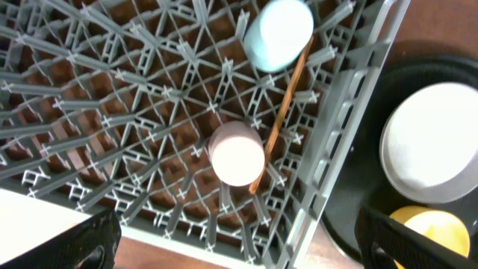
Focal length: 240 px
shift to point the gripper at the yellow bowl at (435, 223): Right: 31.9 centimeters; down: 22.8 centimeters
